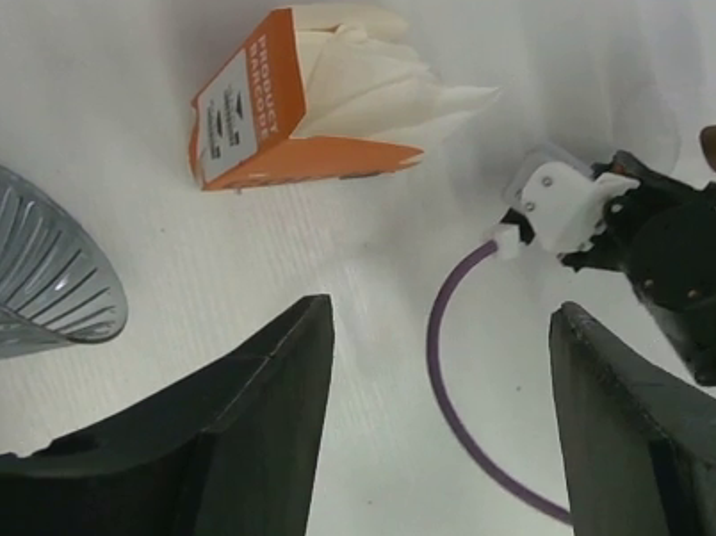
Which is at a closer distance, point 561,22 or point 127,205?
point 127,205

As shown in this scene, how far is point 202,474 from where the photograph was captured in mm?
76

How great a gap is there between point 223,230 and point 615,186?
0.755 feet

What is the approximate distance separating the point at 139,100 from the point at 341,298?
16.4cm

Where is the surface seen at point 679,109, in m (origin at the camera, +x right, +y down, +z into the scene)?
(0.285, -0.140, 0.584)

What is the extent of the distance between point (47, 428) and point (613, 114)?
1.488ft

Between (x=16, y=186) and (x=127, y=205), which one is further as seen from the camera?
(x=127, y=205)

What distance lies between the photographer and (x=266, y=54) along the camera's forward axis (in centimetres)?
29.0

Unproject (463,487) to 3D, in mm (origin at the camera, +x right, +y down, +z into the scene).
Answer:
(76, 156, 497)

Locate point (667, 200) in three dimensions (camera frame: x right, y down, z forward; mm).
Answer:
(190, -41, 409)

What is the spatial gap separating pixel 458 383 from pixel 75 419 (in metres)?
0.243

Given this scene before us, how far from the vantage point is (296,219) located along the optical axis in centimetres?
42.6

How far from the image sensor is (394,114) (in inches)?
13.64

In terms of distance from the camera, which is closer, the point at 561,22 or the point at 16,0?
the point at 16,0

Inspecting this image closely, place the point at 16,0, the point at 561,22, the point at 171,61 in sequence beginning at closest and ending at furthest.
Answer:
the point at 16,0
the point at 171,61
the point at 561,22

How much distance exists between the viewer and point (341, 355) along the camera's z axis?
1.464ft

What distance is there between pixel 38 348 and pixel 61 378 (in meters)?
0.063

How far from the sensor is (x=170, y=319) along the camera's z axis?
39.6 cm

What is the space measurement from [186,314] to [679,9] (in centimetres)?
48.8

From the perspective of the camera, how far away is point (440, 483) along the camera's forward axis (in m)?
0.488

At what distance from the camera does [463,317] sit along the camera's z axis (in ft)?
1.602

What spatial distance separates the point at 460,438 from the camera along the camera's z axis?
1.608ft

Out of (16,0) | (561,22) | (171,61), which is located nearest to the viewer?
(16,0)
